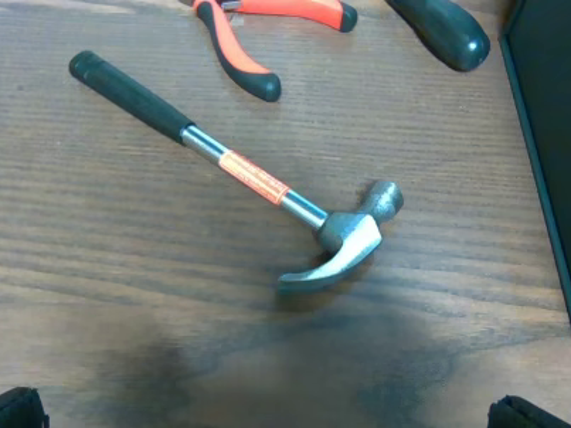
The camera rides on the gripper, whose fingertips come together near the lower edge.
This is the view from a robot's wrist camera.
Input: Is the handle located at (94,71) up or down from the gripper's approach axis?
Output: up
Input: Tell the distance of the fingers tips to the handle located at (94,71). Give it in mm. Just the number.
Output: 209
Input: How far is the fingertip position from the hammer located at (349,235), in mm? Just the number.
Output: 101
